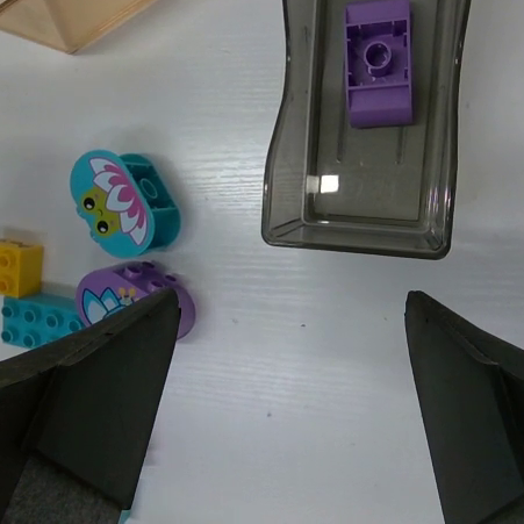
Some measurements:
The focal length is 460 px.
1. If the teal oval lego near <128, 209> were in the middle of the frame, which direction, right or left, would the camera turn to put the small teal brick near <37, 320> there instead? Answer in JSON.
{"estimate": "left"}
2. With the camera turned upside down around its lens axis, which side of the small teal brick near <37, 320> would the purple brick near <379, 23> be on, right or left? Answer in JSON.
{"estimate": "left"}
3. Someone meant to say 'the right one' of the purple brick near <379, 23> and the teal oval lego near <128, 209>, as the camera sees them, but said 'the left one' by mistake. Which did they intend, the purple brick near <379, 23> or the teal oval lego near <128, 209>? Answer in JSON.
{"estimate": "the purple brick"}
